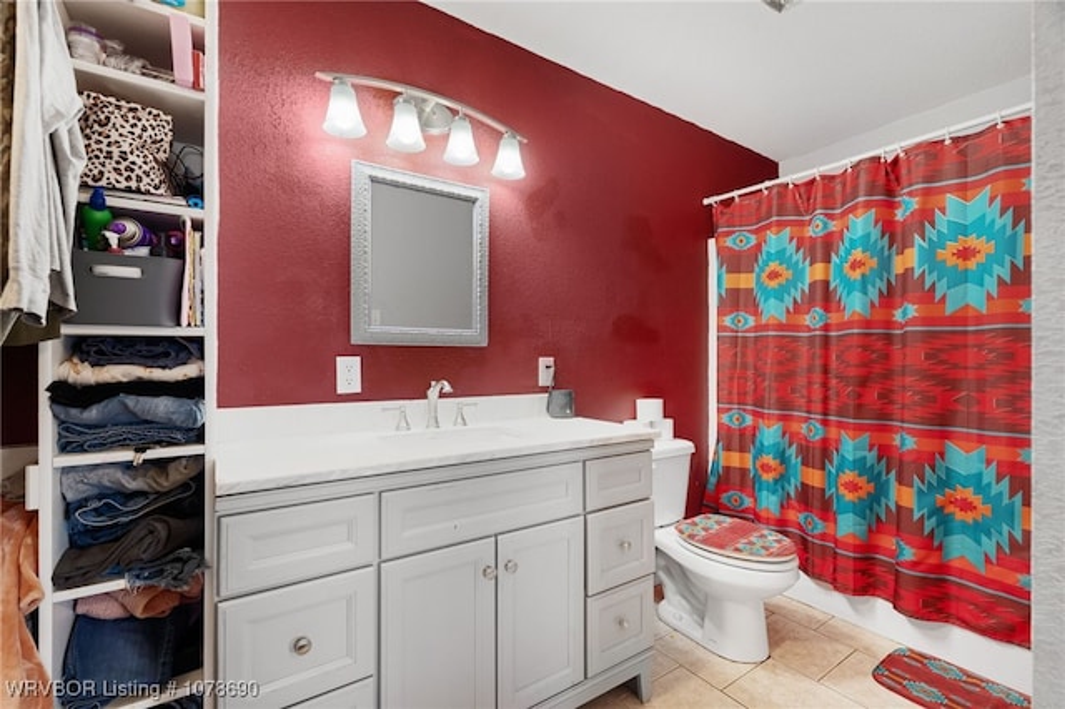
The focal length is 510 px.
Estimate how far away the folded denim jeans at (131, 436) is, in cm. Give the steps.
Opposite edges: (57, 436), (203, 436)
True size ≈ 31.1 cm
Size in the image = 203 - 57 = 146 px
Distance from the camera = focal length × true size / size in the image = 510 × 31.1 / 146 = 108.6 cm
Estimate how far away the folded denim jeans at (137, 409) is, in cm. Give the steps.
Opposite edges: (51, 409), (205, 412)
True size ≈ 33.2 cm
Size in the image = √((205 - 51)² + (412 - 409)²) = 154 px
Distance from the camera = focal length × true size / size in the image = 510 × 33.2 / 154 = 109.9 cm
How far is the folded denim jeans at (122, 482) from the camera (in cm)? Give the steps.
Opposite edges: (60, 486), (202, 469)
True size ≈ 31.5 cm
Size in the image = √((202 - 60)² + (486 - 469)²) = 143 px
Distance from the camera = focal length × true size / size in the image = 510 × 31.5 / 143 = 112.3 cm
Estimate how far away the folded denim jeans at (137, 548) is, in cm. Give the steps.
Opposite edges: (51, 579), (203, 521)
True size ≈ 34.8 cm
Size in the image = √((203 - 51)² + (579 - 521)²) = 163 px
Distance from the camera = focal length × true size / size in the image = 510 × 34.8 / 163 = 108.9 cm
